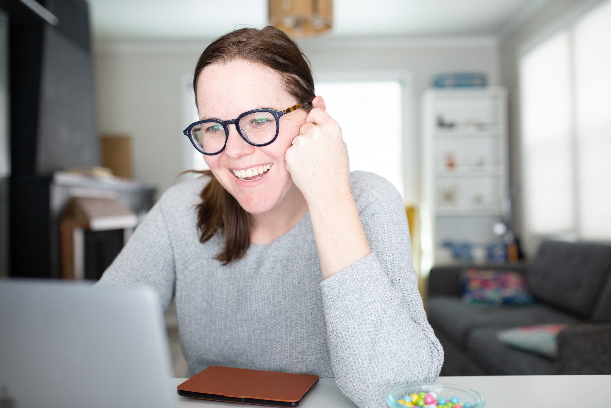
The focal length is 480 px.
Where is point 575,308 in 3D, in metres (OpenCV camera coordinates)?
(1.45, 0.56, 2.59)

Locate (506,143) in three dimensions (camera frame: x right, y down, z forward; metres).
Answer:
(2.05, -0.62, 4.90)

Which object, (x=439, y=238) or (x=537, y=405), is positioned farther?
(x=439, y=238)

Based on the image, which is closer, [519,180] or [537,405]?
[537,405]

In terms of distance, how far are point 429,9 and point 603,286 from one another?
286cm

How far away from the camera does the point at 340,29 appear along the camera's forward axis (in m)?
4.81

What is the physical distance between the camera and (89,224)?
304 centimetres

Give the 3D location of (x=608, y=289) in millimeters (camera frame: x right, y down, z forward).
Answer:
(1460, 409, 2322)

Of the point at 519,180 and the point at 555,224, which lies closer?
the point at 555,224

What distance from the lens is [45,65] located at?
130 inches

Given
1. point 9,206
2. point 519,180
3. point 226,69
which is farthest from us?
point 519,180

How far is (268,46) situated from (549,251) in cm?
281

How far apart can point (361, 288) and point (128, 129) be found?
502 centimetres

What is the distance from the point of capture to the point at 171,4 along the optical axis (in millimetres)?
4113

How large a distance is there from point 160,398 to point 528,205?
15.0 feet

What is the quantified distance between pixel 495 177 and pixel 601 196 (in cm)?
161

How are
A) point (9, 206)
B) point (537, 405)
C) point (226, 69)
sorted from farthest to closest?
point (9, 206)
point (226, 69)
point (537, 405)

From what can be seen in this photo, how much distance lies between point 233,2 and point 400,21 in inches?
63.7

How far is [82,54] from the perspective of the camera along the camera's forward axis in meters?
3.87

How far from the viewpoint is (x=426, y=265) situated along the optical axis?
499 cm

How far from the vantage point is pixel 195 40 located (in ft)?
16.7

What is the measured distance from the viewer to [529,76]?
4363 millimetres

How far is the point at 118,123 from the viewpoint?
5234mm
